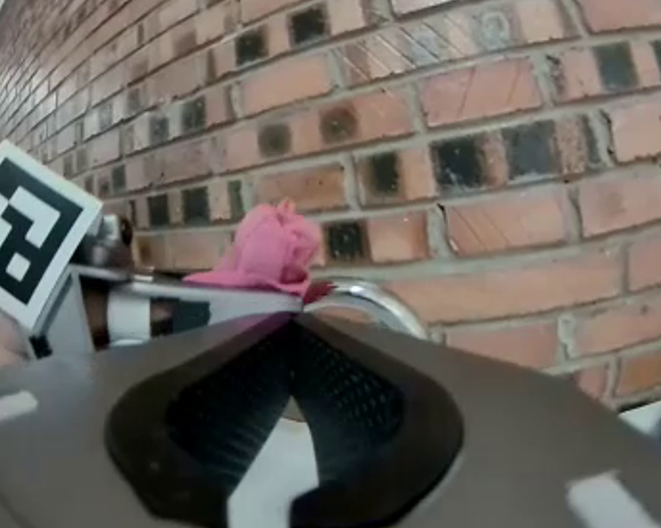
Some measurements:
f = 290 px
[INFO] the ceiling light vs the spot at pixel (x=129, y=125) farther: Ceiling light not visible.
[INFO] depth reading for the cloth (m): 0.169
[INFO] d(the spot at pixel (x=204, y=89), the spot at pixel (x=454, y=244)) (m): 0.344
